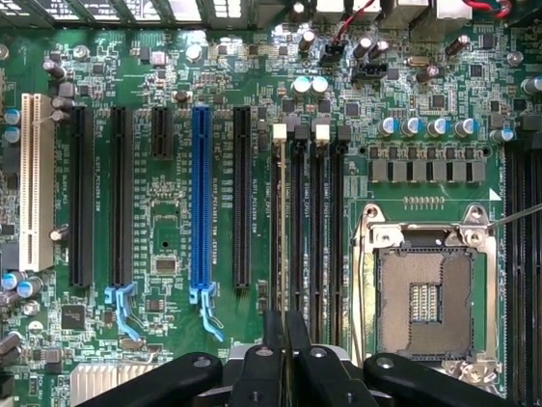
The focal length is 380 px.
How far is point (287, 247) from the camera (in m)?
0.197
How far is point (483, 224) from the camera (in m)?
0.199
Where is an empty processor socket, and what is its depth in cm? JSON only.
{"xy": [426, 295], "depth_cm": 19.8}
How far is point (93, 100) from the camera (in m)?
0.197
